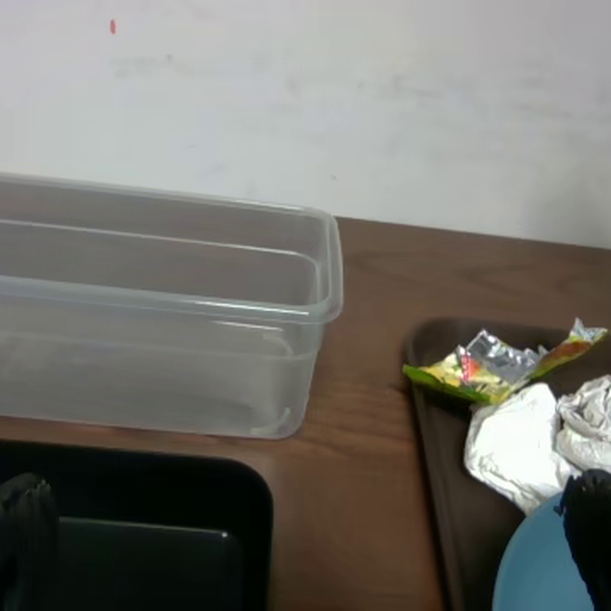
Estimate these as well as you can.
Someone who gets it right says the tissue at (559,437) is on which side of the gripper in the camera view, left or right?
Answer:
Right.
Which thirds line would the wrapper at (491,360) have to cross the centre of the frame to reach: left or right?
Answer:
Left.
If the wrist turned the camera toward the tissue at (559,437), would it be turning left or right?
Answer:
Right.
